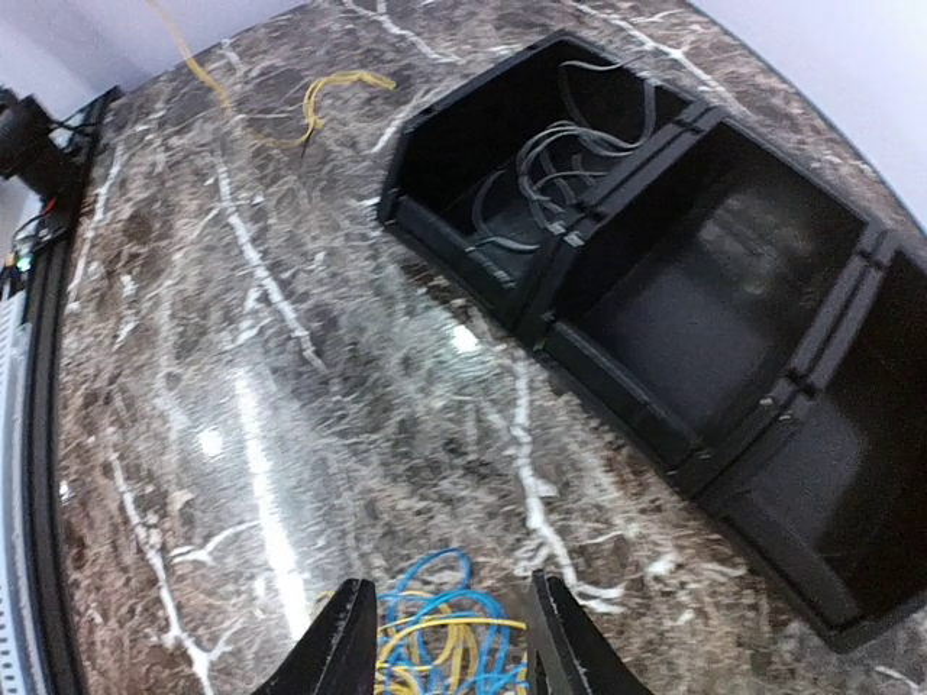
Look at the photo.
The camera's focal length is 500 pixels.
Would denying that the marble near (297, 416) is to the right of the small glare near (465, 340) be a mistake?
no
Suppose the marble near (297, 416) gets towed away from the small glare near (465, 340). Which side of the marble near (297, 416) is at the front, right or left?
left
